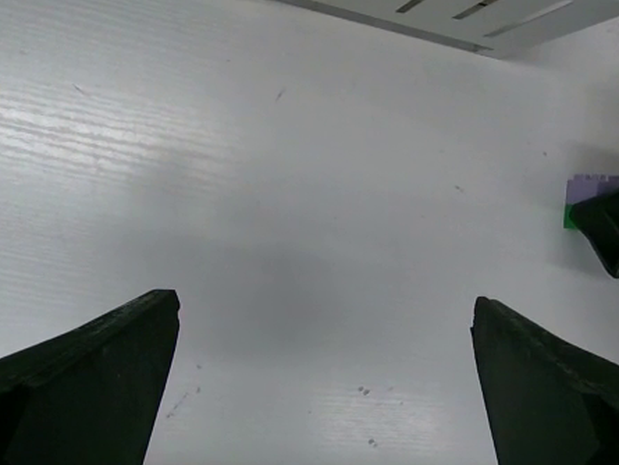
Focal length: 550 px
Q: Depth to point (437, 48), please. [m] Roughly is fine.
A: 0.37 metres.
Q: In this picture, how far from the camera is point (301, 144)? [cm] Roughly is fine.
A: 36 centimetres.
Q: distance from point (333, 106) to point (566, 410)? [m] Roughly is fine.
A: 0.30 metres.
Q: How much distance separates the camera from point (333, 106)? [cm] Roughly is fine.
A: 36 centimetres.
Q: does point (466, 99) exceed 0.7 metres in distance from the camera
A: No.
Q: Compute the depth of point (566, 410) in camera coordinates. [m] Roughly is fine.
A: 0.08 metres.
